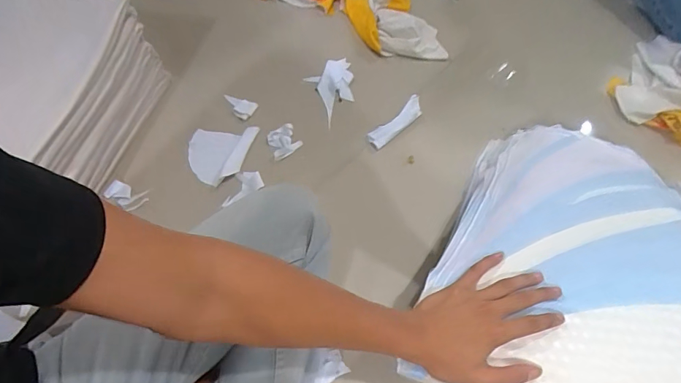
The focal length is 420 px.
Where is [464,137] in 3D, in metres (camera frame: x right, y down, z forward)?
(0.216, -0.095, 0.750)

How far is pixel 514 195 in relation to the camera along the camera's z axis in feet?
1.843

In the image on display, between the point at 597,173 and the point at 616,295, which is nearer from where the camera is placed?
the point at 616,295

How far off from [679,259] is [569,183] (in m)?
0.147

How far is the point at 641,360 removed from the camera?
0.455m

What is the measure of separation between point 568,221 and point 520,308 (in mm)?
136

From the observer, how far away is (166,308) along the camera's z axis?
27.6 centimetres

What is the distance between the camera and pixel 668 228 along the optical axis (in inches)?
20.92

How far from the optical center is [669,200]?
1.814 feet

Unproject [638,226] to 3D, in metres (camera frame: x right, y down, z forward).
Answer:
(0.366, 0.043, 0.532)

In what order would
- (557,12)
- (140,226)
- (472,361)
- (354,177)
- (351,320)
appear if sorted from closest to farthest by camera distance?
1. (140,226)
2. (351,320)
3. (472,361)
4. (354,177)
5. (557,12)

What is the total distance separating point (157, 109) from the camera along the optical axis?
1042mm

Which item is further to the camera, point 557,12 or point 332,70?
point 557,12

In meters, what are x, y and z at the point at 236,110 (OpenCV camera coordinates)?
(-0.193, -0.149, 0.775)

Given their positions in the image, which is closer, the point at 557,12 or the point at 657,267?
the point at 657,267

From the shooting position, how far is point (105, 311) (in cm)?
26.0

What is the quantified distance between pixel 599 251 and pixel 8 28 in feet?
3.156

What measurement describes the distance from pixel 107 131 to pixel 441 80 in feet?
2.159

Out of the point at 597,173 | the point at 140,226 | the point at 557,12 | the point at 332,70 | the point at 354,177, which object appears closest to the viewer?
the point at 140,226

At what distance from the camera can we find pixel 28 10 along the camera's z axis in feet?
2.402

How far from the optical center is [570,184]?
1.826 ft

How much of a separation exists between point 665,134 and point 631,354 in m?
0.514

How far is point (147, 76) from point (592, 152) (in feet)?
2.418
